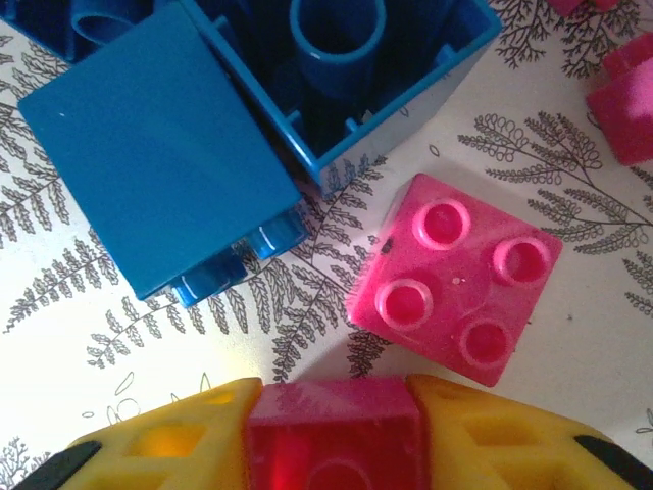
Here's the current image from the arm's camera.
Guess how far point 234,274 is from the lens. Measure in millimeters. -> 82 mm
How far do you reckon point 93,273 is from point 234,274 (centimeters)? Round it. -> 4 cm
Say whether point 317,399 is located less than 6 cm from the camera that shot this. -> no
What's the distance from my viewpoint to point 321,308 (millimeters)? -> 95 mm
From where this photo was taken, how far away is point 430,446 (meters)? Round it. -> 0.07 m
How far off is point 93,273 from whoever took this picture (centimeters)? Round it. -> 10 cm
